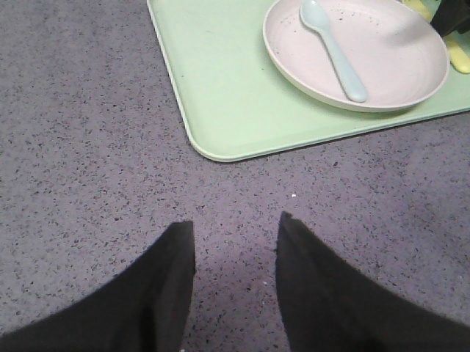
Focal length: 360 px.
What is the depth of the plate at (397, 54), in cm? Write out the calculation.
Real size ≈ 19.1 cm
Edge pixels: (269, 56), (447, 56)
Apparent size = 447 - 269 = 178 px
Depth = focal length * real size / apparent size = 360 * 19.1 / 178 = 38.6 cm
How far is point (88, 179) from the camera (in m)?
0.298
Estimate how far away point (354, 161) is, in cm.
33.2
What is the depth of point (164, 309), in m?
0.082
